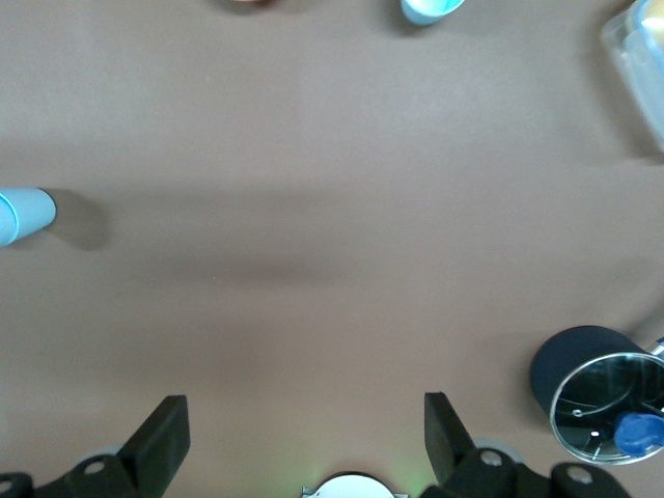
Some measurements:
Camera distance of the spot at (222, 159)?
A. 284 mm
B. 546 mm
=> B.
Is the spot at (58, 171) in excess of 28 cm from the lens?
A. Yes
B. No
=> A.
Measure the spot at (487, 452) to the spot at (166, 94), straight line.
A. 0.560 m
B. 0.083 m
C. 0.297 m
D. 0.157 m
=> A.
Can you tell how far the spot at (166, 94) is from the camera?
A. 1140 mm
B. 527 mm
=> B.
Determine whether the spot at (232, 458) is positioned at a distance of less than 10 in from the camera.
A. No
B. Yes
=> A.
